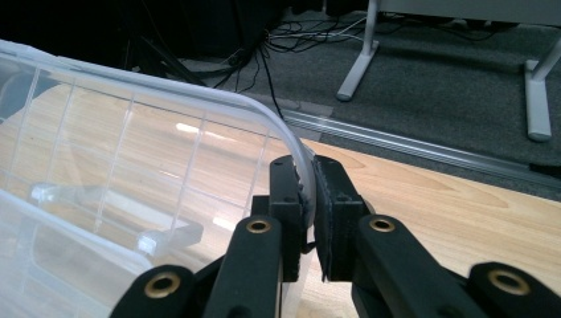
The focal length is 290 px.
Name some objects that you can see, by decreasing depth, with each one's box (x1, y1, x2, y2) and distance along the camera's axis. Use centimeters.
1. black cable: [385, 16, 500, 42], 171.9 cm
2. black cable: [192, 65, 238, 78], 156.5 cm
3. black cable: [139, 37, 206, 86], 142.2 cm
4. black cable: [123, 40, 131, 70], 135.8 cm

